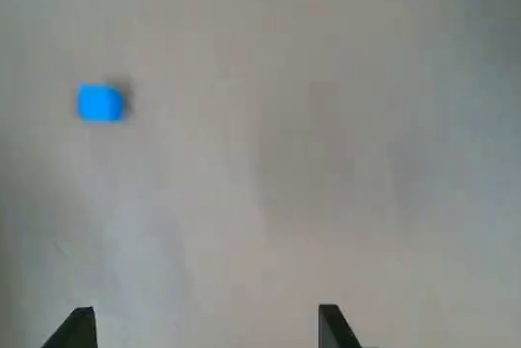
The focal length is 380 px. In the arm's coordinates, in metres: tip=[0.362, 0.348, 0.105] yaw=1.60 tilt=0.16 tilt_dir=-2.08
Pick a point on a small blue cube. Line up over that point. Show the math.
Small blue cube: pixel (100, 103)
Spot straight below the gripper: (240, 250)
Gap right in the image ≈ -0.084 m
Gap up in the image ≈ 0.097 m
Image right, in the arm's axes = (cos(yaw), sin(yaw)) = (cos(1.60), sin(1.60)) = (-0.029, 1.000)
Image up, in the arm's axes = (-sin(yaw), cos(yaw)) = (-1.000, -0.029)
Move = gap right · image right + gap up · image up = -0.084 · (-0.029, 1.000) + 0.097 · (-1.000, -0.029) = (-0.095, -0.087) m
Target = tip + move = (0.362, 0.348) + (-0.095, -0.087) = (0.267, 0.261) m
Length of the move = √((-0.095)² + (-0.087)²) = 0.129 m
Already lined up (within 0.02 m)? 0.129 ≥ 0.02, so no
